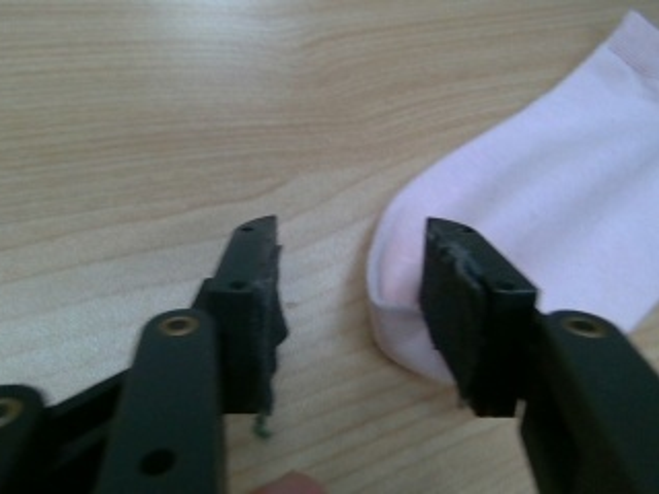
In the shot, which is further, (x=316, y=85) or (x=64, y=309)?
(x=316, y=85)

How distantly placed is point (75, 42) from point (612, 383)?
0.152 m

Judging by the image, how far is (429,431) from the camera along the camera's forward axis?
10.7 centimetres

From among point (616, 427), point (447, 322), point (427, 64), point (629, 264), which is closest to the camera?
point (616, 427)

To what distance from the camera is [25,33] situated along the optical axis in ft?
0.406

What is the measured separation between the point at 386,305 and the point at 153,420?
0.207 ft

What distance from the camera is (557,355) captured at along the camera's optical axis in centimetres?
6.6

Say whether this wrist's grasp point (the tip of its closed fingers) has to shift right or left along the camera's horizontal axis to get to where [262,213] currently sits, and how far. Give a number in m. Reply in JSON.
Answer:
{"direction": "left", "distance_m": 0.022}

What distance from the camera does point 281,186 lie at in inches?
4.89

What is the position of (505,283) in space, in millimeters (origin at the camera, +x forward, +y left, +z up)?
(74, -28, -6)

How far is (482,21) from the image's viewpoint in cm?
17.7

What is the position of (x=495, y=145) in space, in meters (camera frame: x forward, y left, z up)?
(0.146, -0.053, 0.033)

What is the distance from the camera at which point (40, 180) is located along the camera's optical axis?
10.8 centimetres

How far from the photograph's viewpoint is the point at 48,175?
4.28 inches

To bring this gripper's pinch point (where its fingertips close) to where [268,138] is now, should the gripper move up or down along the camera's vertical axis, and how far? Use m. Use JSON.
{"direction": "up", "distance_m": 0.038}

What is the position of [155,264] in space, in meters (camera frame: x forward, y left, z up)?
(0.107, 0.043, -0.004)

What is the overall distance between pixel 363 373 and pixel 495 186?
6.6cm

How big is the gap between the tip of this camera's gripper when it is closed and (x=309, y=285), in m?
0.010

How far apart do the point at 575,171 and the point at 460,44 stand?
0.064 m

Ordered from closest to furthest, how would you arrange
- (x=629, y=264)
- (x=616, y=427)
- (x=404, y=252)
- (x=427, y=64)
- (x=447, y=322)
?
(x=616, y=427) < (x=447, y=322) < (x=404, y=252) < (x=629, y=264) < (x=427, y=64)

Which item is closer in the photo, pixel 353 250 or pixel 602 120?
pixel 353 250

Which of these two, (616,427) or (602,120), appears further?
(602,120)

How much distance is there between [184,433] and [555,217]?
0.387ft

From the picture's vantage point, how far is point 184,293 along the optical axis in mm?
106

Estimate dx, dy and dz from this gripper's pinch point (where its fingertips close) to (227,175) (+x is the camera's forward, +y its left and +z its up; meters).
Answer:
(0.009, 0.032, 0.026)

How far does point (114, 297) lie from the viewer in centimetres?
10.1
